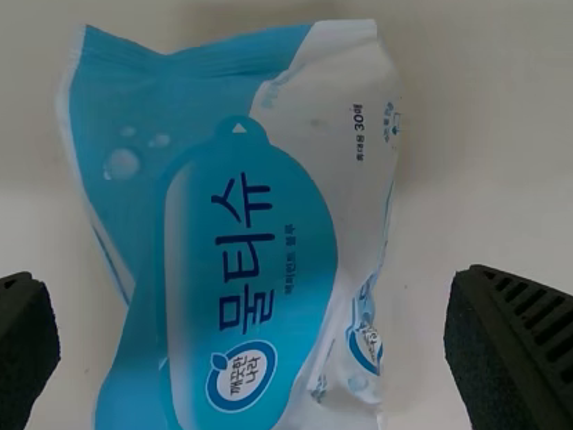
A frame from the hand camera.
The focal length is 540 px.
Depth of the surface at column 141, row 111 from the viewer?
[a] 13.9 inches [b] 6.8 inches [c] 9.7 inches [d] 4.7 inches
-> [d]
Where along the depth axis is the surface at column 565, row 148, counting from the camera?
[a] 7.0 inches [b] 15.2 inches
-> [a]
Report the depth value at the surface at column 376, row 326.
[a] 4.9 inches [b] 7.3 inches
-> [b]
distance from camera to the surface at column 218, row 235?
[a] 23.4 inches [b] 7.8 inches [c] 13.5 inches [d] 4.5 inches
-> [d]
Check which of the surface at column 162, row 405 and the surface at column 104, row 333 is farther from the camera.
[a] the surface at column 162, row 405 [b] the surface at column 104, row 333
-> [b]
